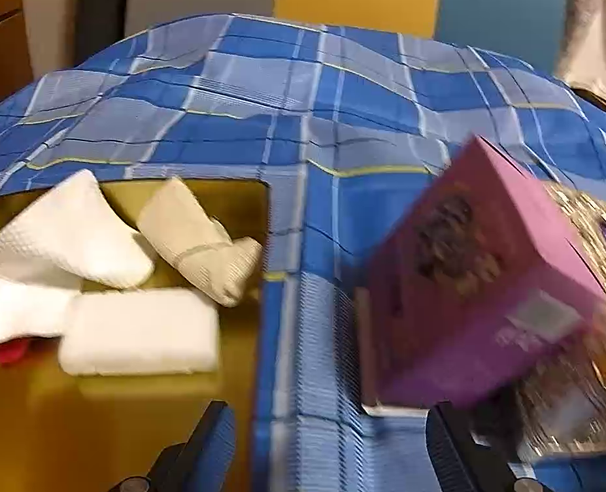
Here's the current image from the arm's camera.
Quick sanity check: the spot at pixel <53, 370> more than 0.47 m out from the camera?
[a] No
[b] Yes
a
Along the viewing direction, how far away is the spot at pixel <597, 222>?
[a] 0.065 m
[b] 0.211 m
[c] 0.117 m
b
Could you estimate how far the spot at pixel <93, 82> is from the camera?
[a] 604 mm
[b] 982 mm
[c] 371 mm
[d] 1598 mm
a
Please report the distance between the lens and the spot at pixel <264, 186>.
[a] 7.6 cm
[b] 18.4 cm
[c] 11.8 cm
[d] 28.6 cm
d
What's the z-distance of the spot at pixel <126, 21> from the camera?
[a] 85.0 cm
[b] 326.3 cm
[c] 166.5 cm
a
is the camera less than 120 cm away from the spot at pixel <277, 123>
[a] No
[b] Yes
b
